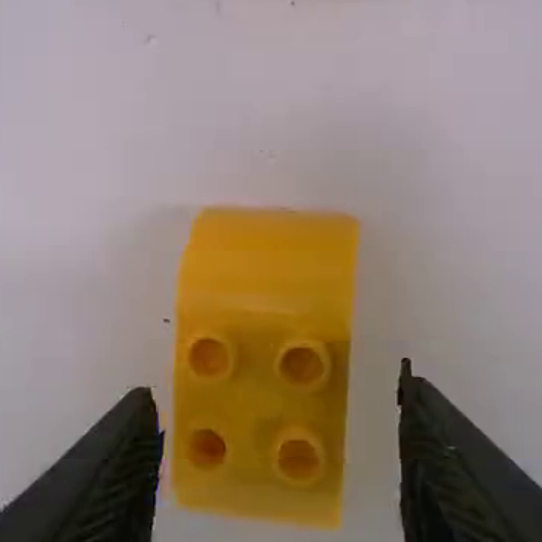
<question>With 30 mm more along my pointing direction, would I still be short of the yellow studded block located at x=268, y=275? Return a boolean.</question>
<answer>false</answer>
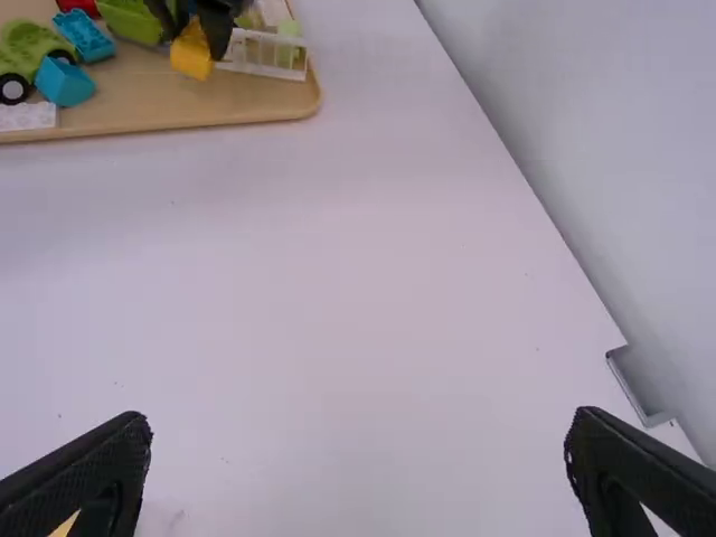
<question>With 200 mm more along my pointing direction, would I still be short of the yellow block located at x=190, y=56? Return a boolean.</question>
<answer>true</answer>
